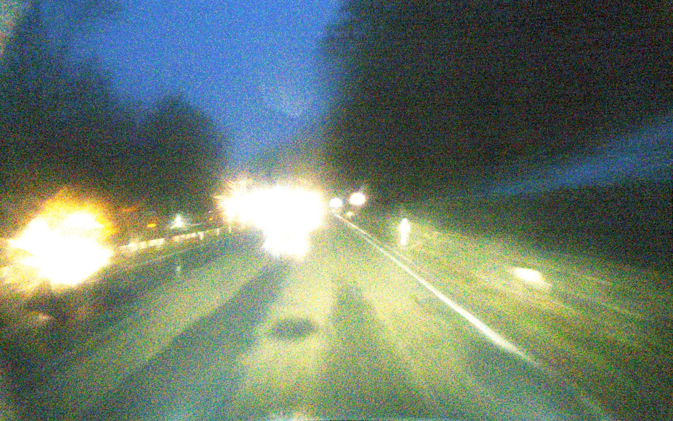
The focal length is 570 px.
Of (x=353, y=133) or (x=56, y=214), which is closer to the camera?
(x=56, y=214)

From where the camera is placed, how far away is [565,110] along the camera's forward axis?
1474 centimetres

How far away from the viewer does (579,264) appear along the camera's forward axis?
747cm

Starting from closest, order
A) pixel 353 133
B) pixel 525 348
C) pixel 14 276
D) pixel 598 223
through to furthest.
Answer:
pixel 525 348, pixel 598 223, pixel 14 276, pixel 353 133

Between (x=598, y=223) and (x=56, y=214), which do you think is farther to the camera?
(x=56, y=214)

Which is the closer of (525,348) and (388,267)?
(525,348)

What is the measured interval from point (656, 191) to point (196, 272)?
9926 mm

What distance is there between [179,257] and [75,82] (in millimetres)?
31342

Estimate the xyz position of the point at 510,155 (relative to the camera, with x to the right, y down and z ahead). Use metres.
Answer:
(5.76, -1.68, 19.37)

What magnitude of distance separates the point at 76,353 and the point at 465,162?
2071cm

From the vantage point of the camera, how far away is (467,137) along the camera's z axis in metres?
23.2

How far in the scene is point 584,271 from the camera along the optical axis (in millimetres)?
7447

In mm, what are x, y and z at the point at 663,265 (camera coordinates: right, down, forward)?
(3253, 558, 5724)

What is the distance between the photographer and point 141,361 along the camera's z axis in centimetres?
577

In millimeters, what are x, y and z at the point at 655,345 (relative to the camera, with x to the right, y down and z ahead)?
(3097, 1299, 5582)

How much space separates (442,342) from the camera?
6496 mm

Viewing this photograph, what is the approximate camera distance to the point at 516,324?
7.27 meters

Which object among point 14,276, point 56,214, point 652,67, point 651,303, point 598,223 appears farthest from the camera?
point 56,214

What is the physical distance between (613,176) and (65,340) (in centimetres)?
727

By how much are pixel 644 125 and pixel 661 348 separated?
6443 mm

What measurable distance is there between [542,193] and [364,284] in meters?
3.91

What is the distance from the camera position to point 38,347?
6.09 metres

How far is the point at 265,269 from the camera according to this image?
13.7 metres
